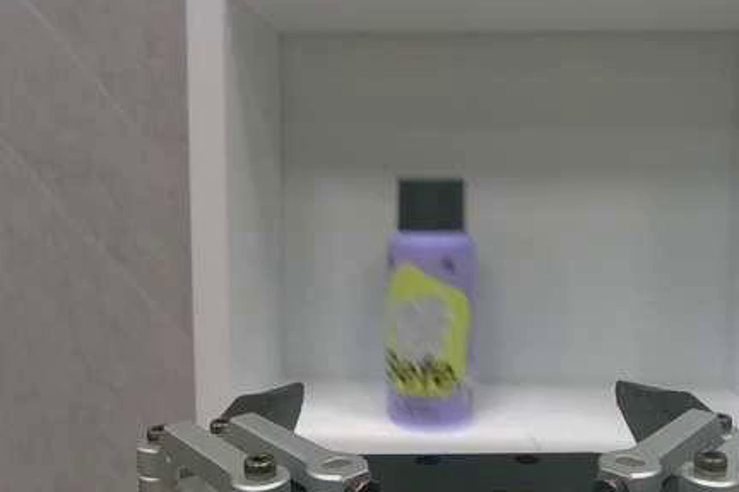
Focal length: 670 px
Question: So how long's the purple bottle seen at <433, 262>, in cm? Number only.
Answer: 11.9

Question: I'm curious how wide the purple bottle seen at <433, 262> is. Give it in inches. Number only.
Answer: 1.7

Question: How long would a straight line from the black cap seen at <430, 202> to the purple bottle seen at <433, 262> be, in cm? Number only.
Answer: 2.9

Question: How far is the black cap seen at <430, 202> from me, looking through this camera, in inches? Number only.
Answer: 12.8

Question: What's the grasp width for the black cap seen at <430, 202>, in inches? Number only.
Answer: 1.2

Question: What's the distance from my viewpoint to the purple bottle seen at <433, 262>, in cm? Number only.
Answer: 32.2

